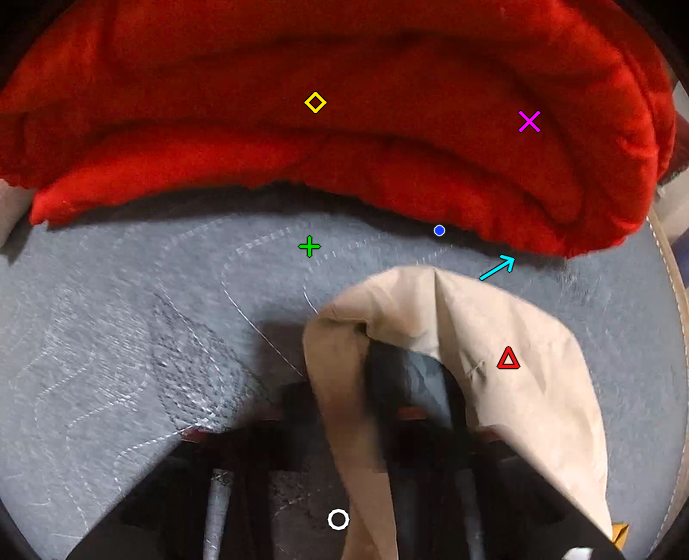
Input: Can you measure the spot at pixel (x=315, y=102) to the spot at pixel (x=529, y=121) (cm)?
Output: 8.8 cm.
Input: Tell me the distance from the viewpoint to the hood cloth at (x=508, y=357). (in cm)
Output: 10.1 cm.
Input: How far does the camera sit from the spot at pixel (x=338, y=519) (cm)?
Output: 10.6 cm.
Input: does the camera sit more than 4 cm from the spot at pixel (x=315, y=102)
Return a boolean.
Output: True
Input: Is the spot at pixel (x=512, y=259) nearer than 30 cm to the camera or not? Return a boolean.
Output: True
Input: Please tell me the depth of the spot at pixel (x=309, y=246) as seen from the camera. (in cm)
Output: 16.9 cm.
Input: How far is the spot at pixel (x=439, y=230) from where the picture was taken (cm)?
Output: 18.8 cm.
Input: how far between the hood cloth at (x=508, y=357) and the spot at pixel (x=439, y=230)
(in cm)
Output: 11.5 cm.
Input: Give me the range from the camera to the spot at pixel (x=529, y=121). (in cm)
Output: 7.1 cm.
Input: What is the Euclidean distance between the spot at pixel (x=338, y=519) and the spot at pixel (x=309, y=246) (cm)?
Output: 16.7 cm.
